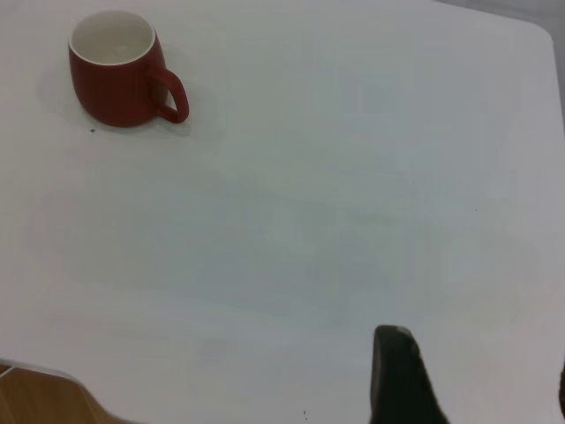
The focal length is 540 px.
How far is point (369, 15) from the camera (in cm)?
71.1
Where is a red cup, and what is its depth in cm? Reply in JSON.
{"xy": [122, 79], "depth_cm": 52.1}
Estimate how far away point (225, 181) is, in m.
0.56
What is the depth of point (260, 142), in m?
0.59
